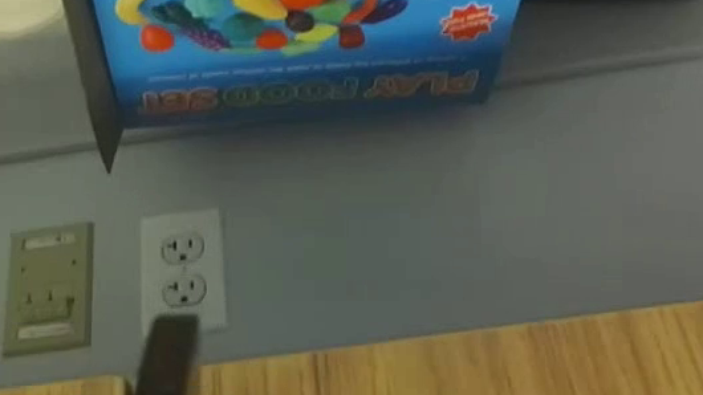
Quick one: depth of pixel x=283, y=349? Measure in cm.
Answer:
Pixel x=283, y=349 lies at roughly 71.4 cm from the camera.
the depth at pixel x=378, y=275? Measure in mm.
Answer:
Pixel x=378, y=275 is at a depth of 745 mm.
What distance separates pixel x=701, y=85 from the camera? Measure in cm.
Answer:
The distance from the camera to pixel x=701, y=85 is 82.1 cm.
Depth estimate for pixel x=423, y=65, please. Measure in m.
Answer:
Pixel x=423, y=65 has a depth from the camera of 0.696 m.
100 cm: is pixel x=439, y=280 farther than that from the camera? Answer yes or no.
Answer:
no
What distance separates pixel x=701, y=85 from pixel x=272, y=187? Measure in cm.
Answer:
Measured point to point, pixel x=701, y=85 and pixel x=272, y=187 are 35.7 cm apart.
